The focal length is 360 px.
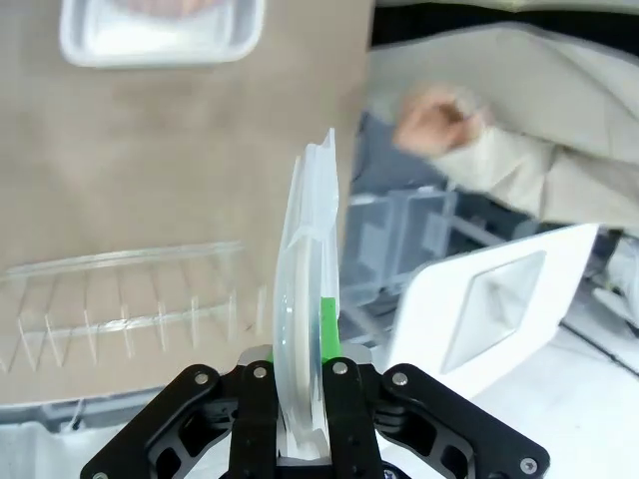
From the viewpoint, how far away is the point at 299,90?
0.406m

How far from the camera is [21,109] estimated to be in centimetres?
25.9

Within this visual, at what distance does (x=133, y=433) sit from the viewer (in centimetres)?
7.8

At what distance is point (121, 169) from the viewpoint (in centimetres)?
34.3

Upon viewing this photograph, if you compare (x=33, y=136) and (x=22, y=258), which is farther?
(x=22, y=258)

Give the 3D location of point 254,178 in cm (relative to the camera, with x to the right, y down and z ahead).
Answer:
(-7.8, -8.2, 42.5)

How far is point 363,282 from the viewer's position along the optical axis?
1861mm

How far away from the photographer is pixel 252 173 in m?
0.422

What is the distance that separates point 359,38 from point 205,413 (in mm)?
455

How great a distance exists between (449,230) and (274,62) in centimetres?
181.7

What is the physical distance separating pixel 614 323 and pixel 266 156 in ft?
9.373

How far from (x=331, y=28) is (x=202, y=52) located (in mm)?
182

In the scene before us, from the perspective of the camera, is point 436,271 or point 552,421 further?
point 552,421

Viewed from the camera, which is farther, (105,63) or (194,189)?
(194,189)

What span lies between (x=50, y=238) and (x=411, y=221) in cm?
164.0

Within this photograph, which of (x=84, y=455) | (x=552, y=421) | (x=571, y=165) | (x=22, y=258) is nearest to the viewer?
(x=22, y=258)

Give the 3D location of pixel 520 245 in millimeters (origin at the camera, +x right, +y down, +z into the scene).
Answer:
(515, -2, 834)

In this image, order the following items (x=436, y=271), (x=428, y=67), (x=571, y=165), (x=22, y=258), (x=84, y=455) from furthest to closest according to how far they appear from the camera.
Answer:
(x=84, y=455)
(x=436, y=271)
(x=428, y=67)
(x=571, y=165)
(x=22, y=258)

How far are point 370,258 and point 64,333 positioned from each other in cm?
152.1

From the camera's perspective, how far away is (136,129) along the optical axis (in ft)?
1.099

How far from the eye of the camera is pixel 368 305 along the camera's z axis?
2.014 m

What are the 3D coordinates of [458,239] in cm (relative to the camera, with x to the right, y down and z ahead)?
(83.1, -4.7, 206.5)

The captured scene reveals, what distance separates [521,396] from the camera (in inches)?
61.10
